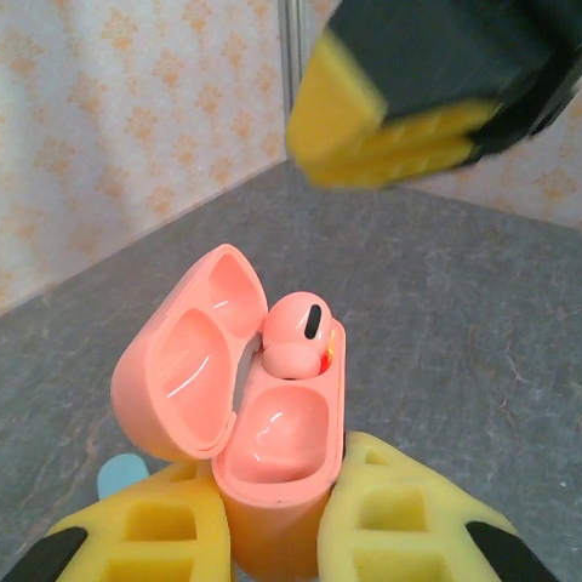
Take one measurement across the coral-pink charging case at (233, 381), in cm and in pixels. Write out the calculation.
True size ≈ 3.7 cm
Edge pixels: (149, 321), (341, 459)
Apparent size = √((341 − 149)² + (459 − 321)²) = 236 px
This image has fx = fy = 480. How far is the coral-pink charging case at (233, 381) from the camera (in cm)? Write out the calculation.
Distance from the camera = focal length × true size / apparent size = 480 × 3.7 / 236 = 7.5 cm
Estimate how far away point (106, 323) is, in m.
0.59
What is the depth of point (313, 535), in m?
0.07
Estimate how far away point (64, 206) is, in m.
0.66
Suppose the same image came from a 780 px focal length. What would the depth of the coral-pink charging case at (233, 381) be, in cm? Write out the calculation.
Distance from the camera = focal length × true size / apparent size = 780 × 3.7 / 236 = 12.2 cm
